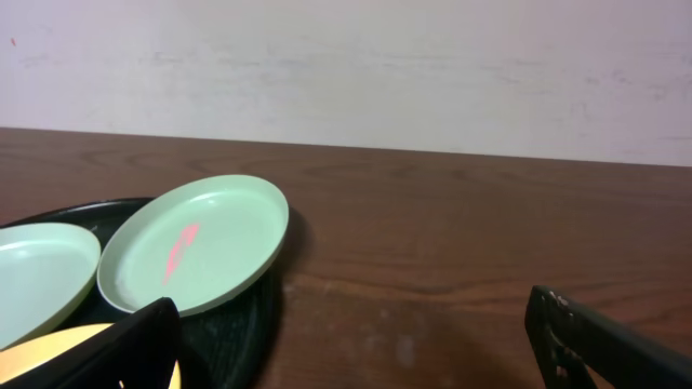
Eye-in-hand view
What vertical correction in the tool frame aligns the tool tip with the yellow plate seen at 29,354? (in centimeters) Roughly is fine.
down 14 centimeters
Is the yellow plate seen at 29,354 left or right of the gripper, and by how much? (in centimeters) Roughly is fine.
left 23 centimeters
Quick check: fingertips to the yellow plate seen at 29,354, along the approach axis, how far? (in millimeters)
107 millimeters
